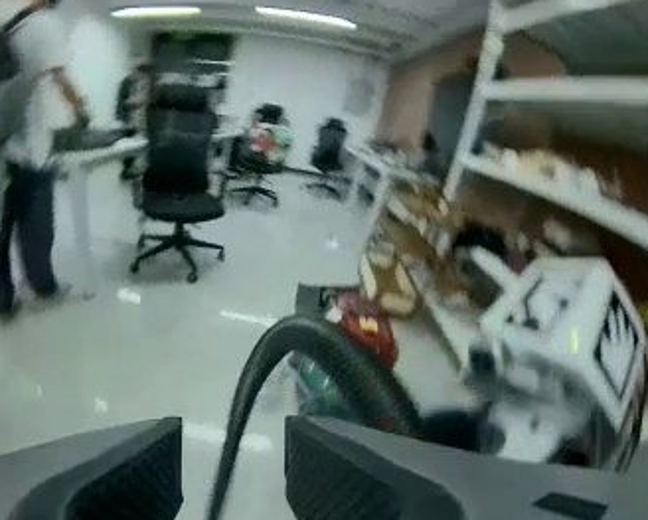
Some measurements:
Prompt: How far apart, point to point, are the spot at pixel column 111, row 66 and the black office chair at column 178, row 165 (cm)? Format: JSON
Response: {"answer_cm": 387}

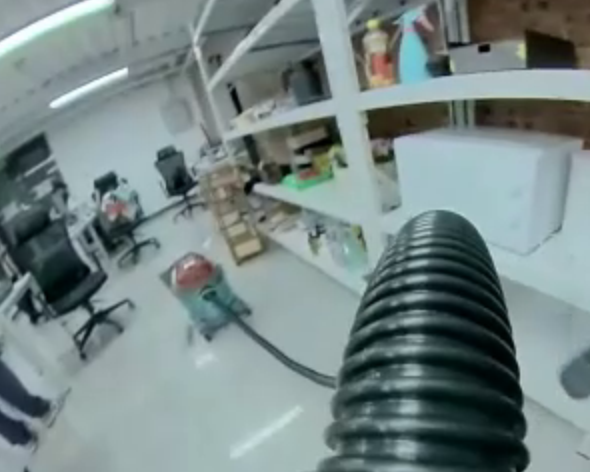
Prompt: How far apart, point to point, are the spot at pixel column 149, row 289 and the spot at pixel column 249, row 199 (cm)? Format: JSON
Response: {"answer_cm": 135}

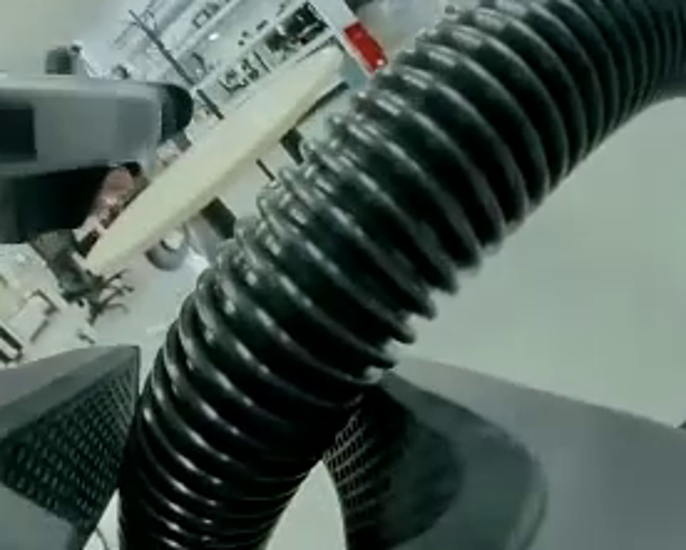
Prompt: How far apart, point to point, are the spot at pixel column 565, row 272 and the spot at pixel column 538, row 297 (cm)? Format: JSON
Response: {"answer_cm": 10}

